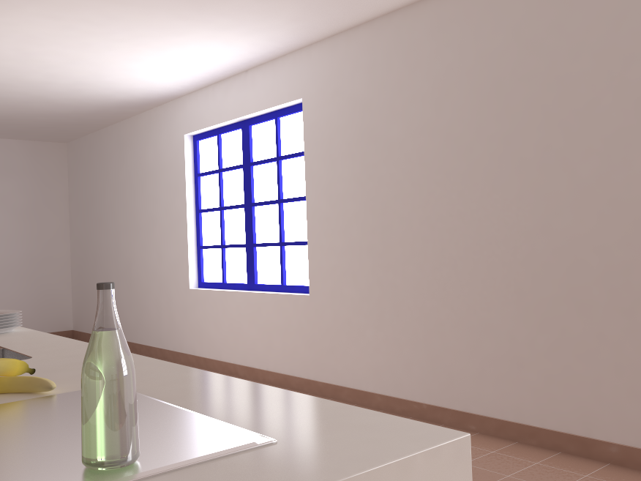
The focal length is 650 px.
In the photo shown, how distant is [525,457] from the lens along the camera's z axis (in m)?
3.19

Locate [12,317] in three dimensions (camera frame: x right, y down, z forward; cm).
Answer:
(-111, 28, 231)

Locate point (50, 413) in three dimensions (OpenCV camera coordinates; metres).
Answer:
(-0.46, 0.29, 1.09)

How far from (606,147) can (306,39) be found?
2.24 meters

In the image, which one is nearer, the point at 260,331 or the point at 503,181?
the point at 503,181

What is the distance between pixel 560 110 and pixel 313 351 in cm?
238

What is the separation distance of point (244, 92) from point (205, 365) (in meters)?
2.42

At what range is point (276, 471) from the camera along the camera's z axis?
0.79 m

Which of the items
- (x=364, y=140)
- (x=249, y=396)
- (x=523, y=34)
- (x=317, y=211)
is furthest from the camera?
(x=317, y=211)

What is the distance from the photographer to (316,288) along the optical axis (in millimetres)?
4639

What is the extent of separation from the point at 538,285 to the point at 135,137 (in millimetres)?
4757

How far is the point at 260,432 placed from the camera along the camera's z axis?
0.96 meters

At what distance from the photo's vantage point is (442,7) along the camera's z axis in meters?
3.75

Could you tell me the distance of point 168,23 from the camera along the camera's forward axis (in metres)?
4.05

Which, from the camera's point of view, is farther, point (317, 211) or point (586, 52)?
point (317, 211)

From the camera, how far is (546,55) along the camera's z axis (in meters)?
3.28

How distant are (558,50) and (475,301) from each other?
1.37m

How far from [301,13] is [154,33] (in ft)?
3.27

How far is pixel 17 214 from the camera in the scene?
7819 mm

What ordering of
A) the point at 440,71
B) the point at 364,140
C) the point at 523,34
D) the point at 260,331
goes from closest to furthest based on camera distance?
the point at 523,34
the point at 440,71
the point at 364,140
the point at 260,331

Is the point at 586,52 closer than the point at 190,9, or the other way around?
the point at 586,52

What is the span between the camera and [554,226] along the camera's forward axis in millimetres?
3273

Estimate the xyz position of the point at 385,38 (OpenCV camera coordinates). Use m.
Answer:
(0.41, -1.27, 4.09)
